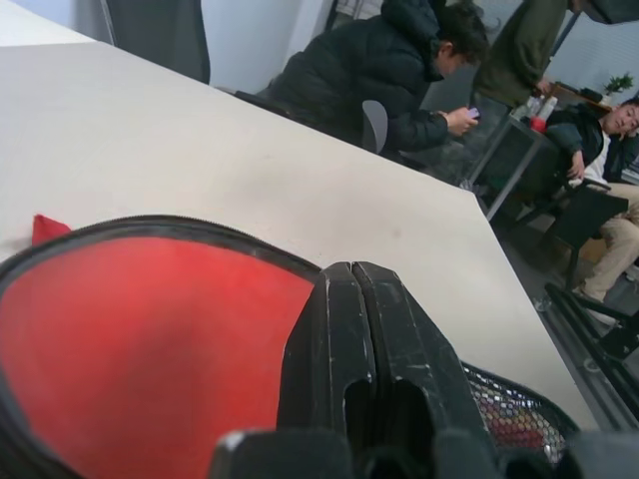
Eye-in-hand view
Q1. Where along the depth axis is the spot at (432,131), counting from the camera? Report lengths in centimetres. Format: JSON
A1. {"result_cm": 115.0}

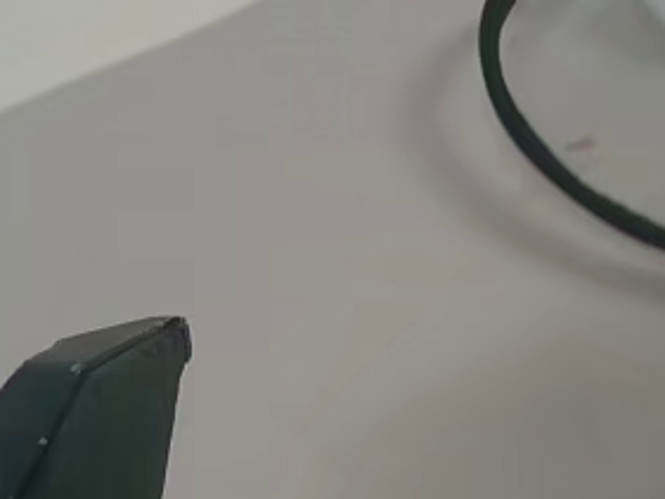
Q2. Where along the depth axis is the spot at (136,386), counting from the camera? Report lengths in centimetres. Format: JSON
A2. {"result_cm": 8.8}

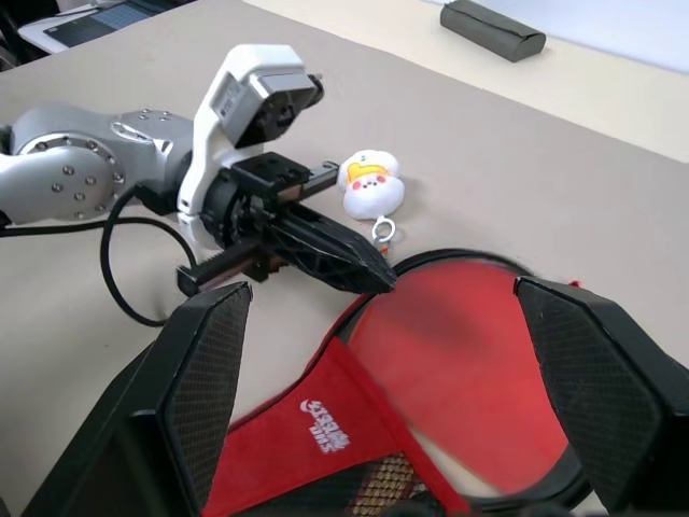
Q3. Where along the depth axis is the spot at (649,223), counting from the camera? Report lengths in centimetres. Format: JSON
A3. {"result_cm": 35.6}

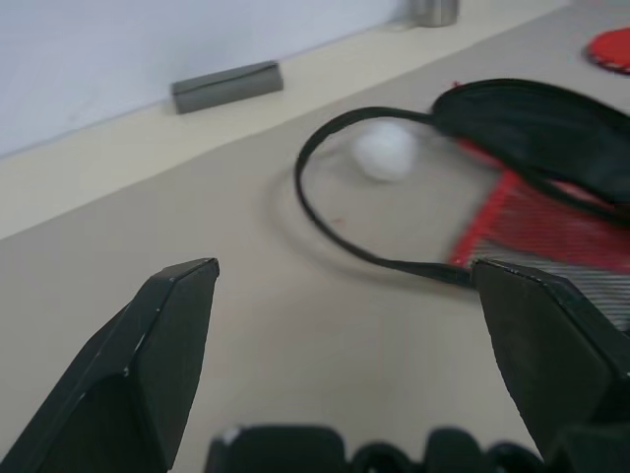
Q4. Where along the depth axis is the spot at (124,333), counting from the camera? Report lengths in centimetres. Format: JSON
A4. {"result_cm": 6.3}

